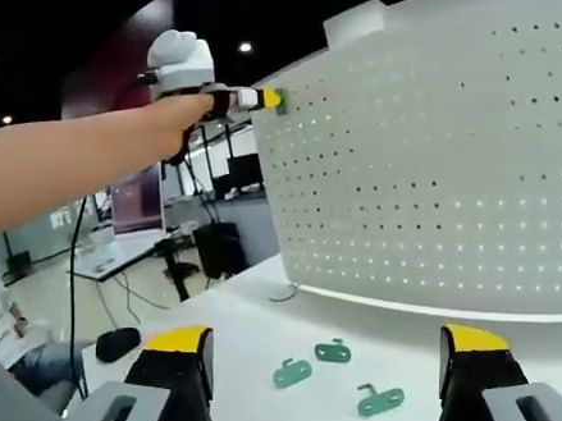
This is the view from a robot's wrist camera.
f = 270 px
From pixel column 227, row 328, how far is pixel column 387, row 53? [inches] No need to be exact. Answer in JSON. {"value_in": 18}
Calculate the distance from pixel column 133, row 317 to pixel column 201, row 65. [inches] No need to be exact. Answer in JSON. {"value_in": 101}
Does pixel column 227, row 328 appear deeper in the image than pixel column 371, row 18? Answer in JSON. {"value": false}
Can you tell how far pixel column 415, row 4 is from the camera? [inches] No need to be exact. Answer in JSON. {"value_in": 76}
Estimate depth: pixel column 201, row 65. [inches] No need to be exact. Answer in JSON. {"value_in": 10}
